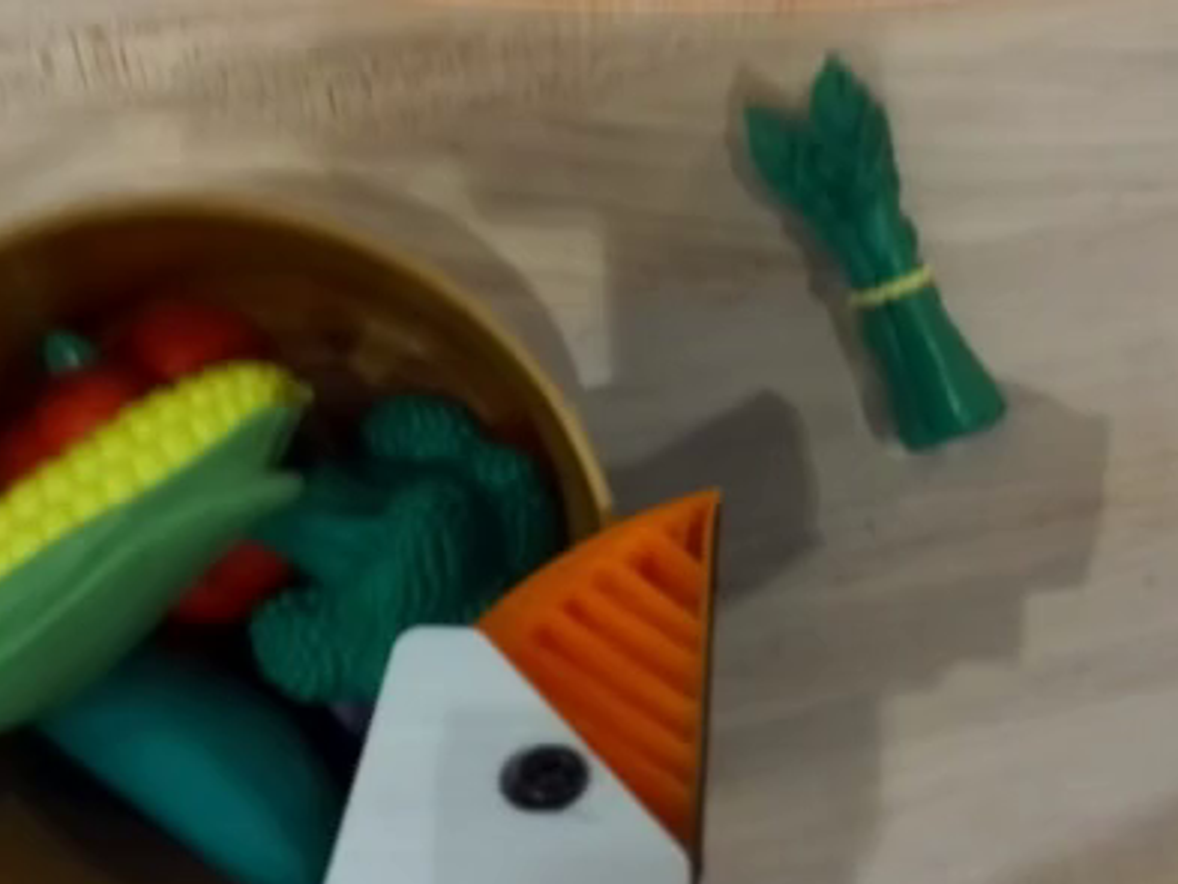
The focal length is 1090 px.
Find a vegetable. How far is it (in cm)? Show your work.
Location: (873, 262)
Edges: (805, 107), (943, 442)
Apparent span = sqrt((943 - 805)**2 + (442 - 107)**2) = 362 px
Actual span ~ 8.7 cm
Distance from the camera = focal length * actual span / apparent span = 1090 * 8.7 / 362 = 26.2 cm
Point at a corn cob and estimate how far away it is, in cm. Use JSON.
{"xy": [79, 561], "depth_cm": 17.2}
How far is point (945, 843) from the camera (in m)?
0.320
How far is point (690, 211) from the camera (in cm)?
27.2
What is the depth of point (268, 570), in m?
0.218
